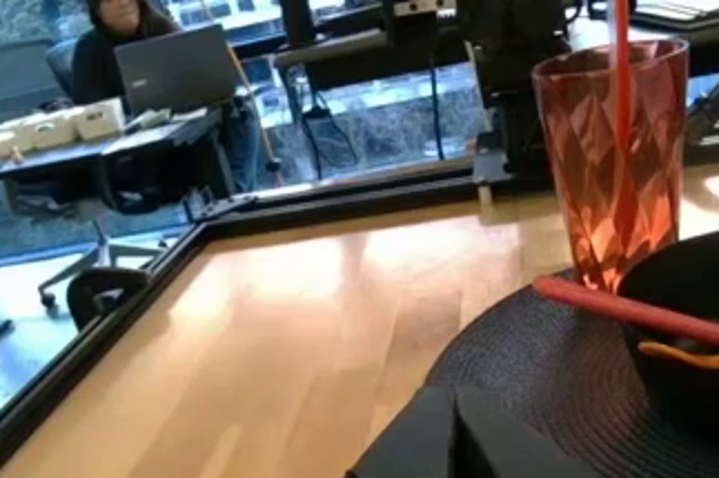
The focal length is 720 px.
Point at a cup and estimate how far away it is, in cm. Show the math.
Position in the image: (622, 185)
Edges: (550, 166), (682, 166)
Apparent size = 682 − 550 = 132 px
True size ≈ 7.8 cm
Distance = focal length × true size / apparent size = 720 × 7.8 / 132 = 42.5 cm
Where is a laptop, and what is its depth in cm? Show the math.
Position in the image: (176, 67)
Edges: (125, 85), (229, 59)
Apparent size = √((229 − 125)² + (85 − 59)²) = 107 px
True size ≈ 33.9 cm
Distance = focal length × true size / apparent size = 720 × 33.9 / 107 = 228.1 cm
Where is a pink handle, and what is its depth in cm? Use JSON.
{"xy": [562, 290], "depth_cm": 34.5}
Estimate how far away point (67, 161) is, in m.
2.015
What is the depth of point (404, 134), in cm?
306.4
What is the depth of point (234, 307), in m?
0.623
